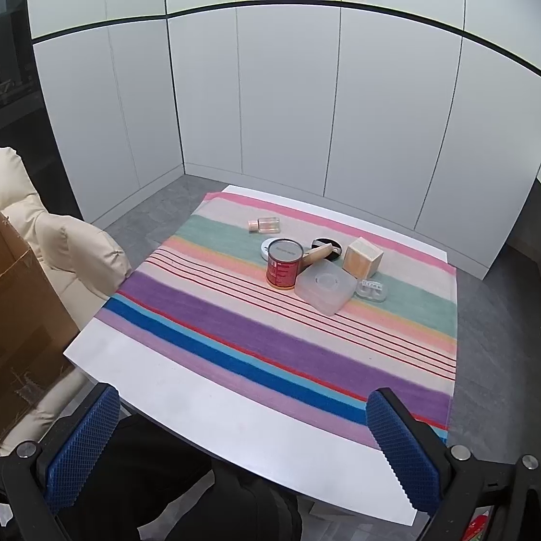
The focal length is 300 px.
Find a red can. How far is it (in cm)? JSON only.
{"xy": [286, 254], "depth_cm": 43.1}
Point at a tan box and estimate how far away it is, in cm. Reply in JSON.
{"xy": [363, 256], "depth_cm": 44.1}
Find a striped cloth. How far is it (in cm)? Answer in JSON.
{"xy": [200, 302], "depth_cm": 45.1}
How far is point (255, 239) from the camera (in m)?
0.545
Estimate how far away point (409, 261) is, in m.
0.500
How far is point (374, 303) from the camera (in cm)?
43.9
